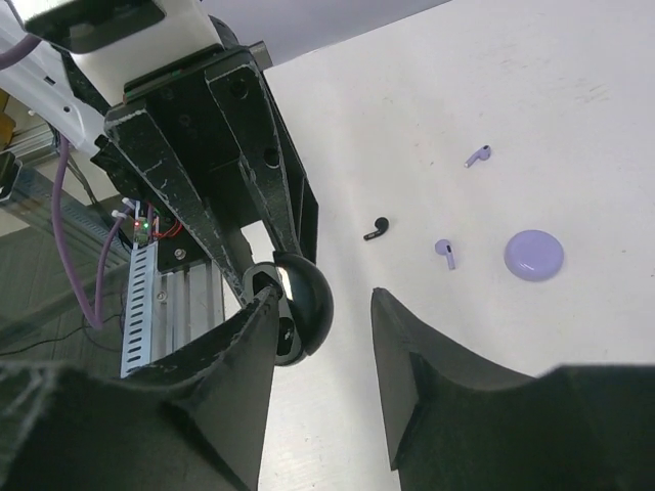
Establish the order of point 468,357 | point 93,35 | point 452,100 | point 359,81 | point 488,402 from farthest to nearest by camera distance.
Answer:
point 359,81 > point 452,100 > point 93,35 > point 468,357 > point 488,402

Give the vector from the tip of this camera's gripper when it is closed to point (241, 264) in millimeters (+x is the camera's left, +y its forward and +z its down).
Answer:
(43, 50, -10)

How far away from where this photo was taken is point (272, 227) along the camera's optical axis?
190mm

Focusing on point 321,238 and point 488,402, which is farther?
point 321,238

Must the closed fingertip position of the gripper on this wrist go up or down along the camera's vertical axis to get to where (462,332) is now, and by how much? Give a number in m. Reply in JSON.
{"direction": "down", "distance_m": 0.060}

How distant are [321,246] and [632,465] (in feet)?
1.380

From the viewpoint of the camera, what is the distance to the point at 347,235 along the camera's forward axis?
446 millimetres

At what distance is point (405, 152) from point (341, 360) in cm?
25.7

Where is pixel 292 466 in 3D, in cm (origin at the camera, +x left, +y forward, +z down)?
(3.2, 34.8, 19.3)

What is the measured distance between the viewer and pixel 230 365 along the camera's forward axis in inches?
3.10

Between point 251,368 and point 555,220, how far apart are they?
0.386 meters

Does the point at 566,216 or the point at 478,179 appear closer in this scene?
the point at 566,216

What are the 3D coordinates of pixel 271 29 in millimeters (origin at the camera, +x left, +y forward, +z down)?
(96, 665, -369)

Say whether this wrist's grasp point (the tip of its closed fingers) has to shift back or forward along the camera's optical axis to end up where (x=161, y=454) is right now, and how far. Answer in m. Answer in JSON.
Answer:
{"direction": "back", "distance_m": 0.095}

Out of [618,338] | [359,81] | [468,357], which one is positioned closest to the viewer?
[468,357]

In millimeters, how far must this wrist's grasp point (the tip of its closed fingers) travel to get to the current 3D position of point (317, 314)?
17

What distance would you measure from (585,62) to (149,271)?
23.40 inches

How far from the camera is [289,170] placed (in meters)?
0.212

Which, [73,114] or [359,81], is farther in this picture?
[359,81]

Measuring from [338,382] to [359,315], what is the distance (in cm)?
6.7

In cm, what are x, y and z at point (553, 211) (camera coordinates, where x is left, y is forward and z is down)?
(-22.5, 39.7, -3.7)

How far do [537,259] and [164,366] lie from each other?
0.361 m

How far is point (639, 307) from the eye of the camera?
336 millimetres

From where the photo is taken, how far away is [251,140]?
18.0 cm

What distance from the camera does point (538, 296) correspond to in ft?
1.188

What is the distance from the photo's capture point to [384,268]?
41.5 cm

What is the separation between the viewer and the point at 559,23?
0.517 m
